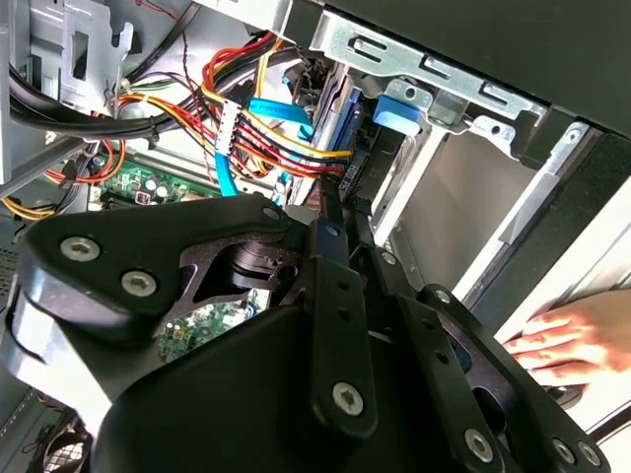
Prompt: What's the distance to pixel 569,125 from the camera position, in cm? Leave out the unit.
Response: 13.5

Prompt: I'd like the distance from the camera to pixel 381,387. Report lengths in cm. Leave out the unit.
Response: 7.9

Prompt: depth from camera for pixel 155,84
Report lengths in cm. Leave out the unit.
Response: 27.2

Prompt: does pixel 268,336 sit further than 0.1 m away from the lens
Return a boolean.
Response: false

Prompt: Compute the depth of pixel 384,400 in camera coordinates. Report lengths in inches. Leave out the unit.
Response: 3.0

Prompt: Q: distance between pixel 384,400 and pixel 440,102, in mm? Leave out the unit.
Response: 114

